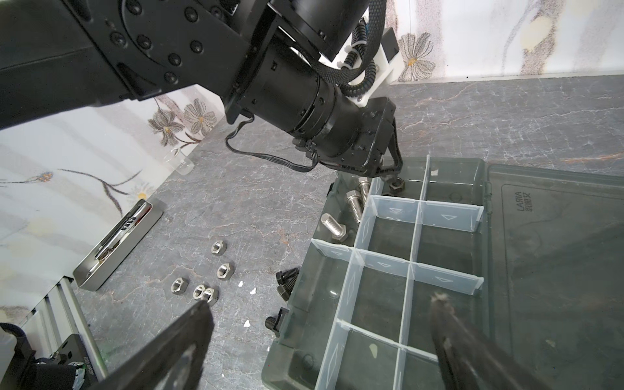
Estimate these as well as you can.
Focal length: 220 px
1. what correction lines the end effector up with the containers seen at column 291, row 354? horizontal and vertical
left: 3.2 cm, down: 19.7 cm
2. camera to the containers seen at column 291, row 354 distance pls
approx. 26.5 cm
